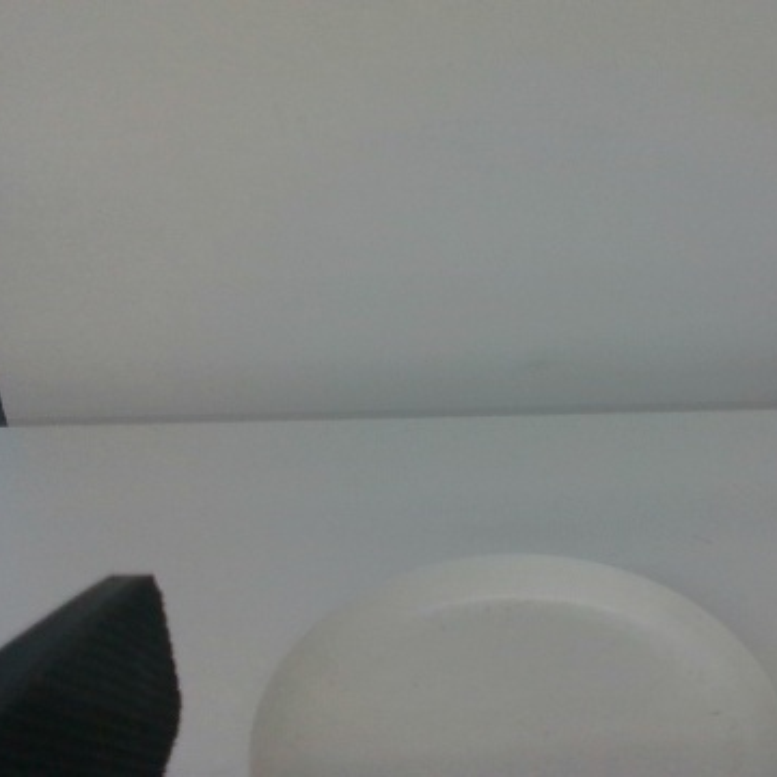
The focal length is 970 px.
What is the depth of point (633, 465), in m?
0.555
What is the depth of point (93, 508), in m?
0.515
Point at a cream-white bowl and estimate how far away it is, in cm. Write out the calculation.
Location: (523, 670)
Edge pixels: (281, 665), (760, 665)
Size in the image = 760 - 281 = 479 px
Real size ~ 19.2 cm
Distance from the camera = focal length * real size / size in the image = 970 * 19.2 / 479 = 38.9 cm
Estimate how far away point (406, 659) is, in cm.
40.8
